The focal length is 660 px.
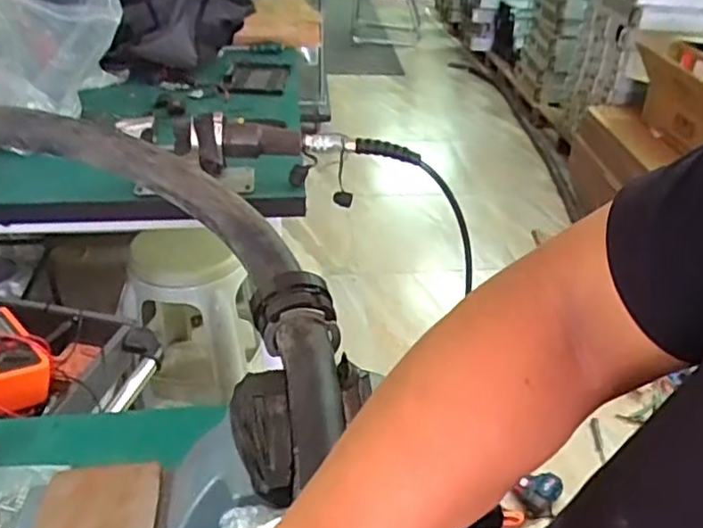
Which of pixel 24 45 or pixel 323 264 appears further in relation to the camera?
pixel 323 264

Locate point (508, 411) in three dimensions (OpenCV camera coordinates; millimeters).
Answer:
(66, 62, 272)

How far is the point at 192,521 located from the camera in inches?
16.85

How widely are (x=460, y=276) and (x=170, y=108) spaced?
1536mm

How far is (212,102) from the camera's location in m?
1.570

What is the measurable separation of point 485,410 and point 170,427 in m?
0.518

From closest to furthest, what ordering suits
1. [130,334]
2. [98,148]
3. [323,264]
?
[98,148] < [130,334] < [323,264]

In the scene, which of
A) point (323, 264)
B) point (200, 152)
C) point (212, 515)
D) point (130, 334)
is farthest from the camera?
point (323, 264)

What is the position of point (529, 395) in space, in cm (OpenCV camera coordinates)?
(7.6, 5.6, 27.5)

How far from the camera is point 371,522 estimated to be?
0.260 metres

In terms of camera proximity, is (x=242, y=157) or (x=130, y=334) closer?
(x=130, y=334)

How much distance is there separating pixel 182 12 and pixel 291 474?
1.537 metres

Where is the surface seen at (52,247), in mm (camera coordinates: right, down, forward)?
(-1085, -59, 2461)

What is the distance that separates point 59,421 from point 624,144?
2555 millimetres

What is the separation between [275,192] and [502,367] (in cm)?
91.5

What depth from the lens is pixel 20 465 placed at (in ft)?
2.157

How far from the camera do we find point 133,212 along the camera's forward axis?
1.151 m

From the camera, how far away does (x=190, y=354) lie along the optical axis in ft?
7.159

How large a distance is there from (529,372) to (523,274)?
0.047 m

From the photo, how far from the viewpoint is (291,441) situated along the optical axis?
0.413 meters

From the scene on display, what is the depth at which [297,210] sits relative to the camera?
1.132 meters

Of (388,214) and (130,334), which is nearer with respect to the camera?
(130,334)

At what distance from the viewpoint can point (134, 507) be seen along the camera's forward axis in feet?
1.493
